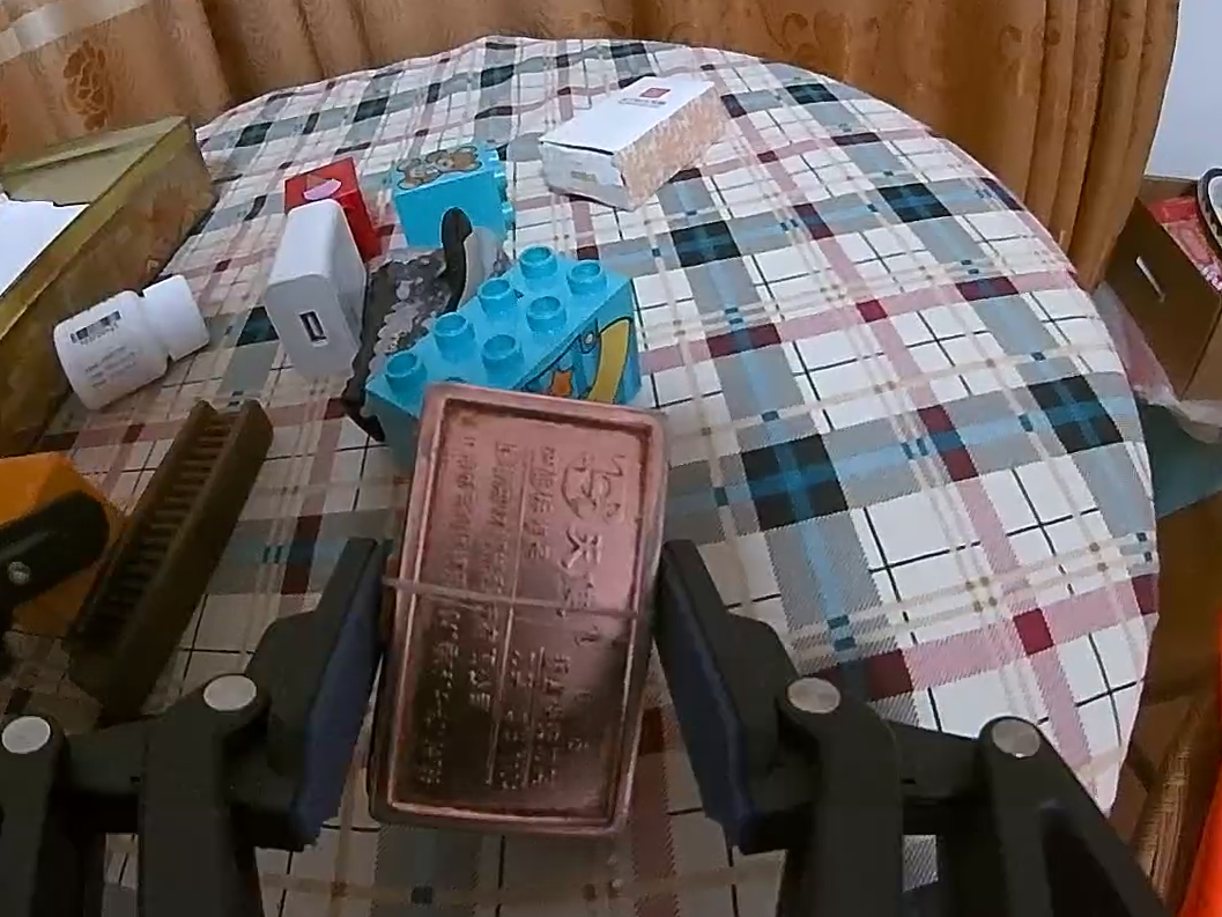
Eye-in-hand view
open gripper how much for the flat copper-coloured embossed metal tin at 524,605?
Answer:
around 1.7 in
which of the white carton at 630,138 and the flat copper-coloured embossed metal tin at 524,605 does the camera see from farther away
Answer:
the white carton
